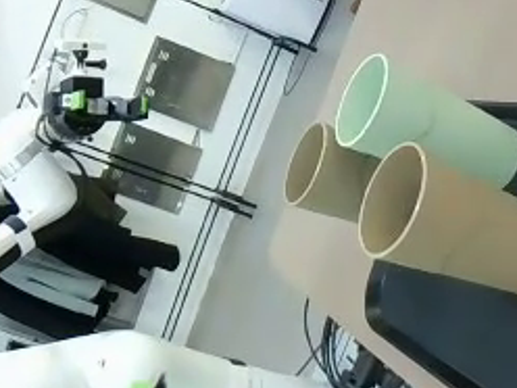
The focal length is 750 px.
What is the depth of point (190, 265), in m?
4.617
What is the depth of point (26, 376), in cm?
89.0
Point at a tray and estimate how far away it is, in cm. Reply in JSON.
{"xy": [501, 345], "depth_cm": 61.4}
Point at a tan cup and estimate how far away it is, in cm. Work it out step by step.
Location: (436, 220)
Edge pixels: (446, 275), (493, 186)
Apparent span = sqrt((493 - 446)**2 + (275 - 186)**2) = 101 px
Actual span ~ 7.2 cm
Distance = focal length * actual span / apparent span = 750 * 7.2 / 101 = 53.5 cm
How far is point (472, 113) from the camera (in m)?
0.658
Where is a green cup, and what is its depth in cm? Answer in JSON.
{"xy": [395, 109], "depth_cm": 61.2}
